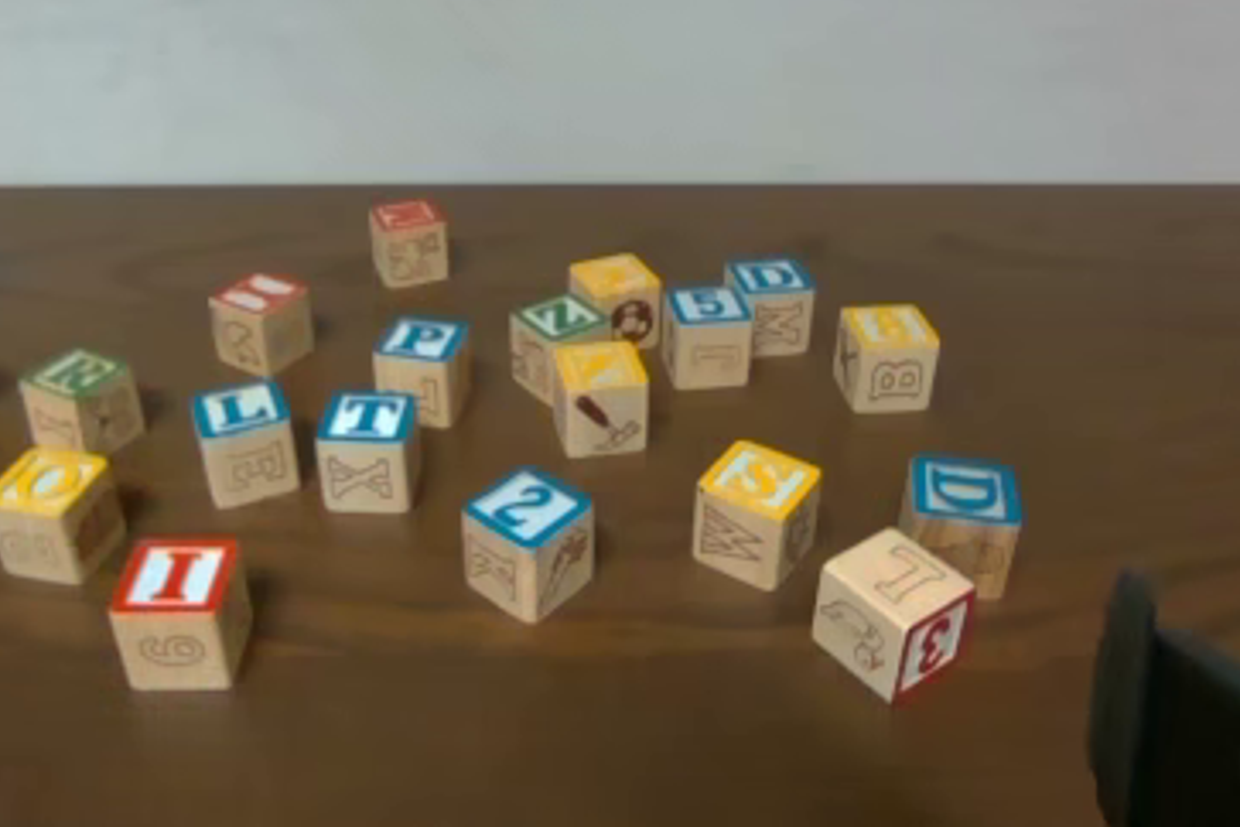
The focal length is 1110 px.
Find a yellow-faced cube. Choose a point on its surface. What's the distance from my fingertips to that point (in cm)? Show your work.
Where the fingertips would meet: pixel (523, 743), depth ≈ 9.5 cm
Yellow-faced cube: pixel (753, 531), depth ≈ 34.0 cm
Ahead = object depth - fingertip depth = 34.0 - 9.5 = 24.5 cm
Right of the fingertips ≈ 7.0 cm
Down from the fingertips ≈ 2.5 cm
Straight-line distance = √(ahead² + right² + down²) = √(24.5² + 7.0² + 2.5²) = 25.6 cm
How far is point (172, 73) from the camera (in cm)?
60.3
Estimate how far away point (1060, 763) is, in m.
0.292
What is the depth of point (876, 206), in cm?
59.6
